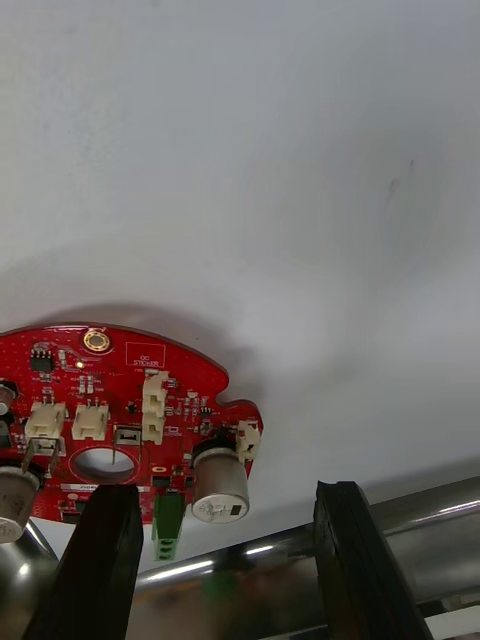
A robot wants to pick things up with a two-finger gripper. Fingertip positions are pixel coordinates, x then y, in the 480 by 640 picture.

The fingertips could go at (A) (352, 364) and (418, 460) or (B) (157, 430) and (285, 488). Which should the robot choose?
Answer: B

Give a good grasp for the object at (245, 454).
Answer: [[170, 441], [275, 480]]

